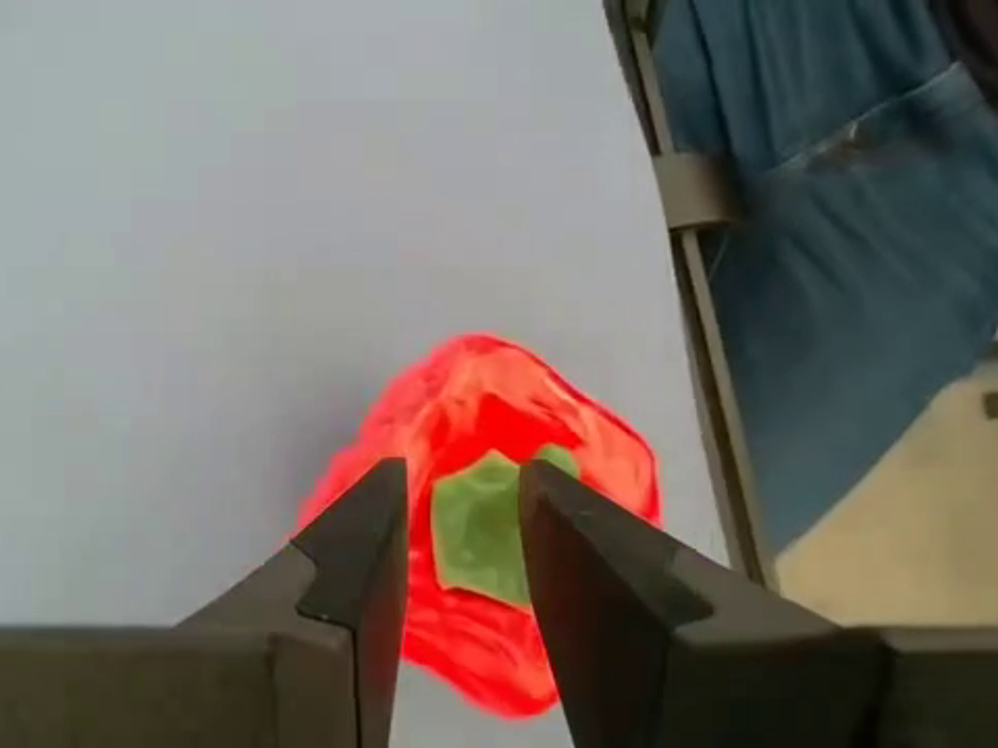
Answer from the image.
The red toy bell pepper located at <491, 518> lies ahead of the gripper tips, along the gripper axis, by 9 mm.
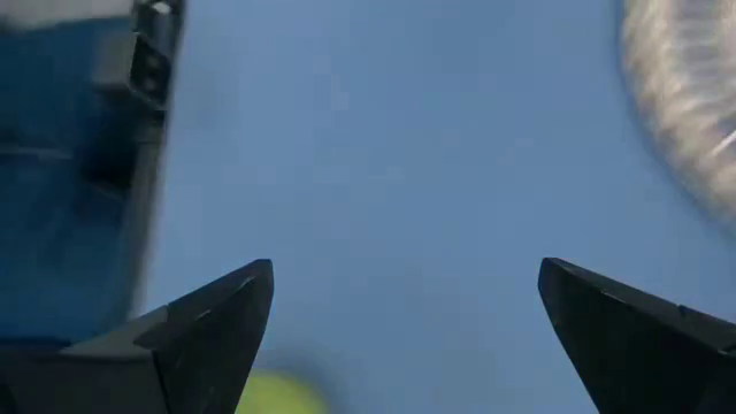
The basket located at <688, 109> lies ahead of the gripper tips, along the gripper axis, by 154 mm.
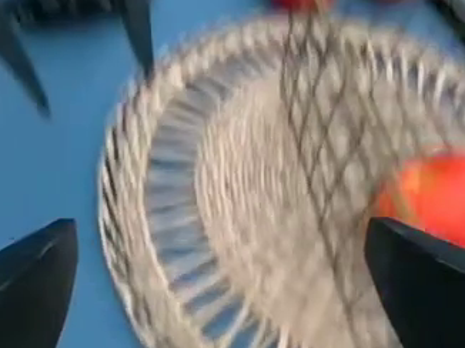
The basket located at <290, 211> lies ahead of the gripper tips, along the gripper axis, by 173 mm.
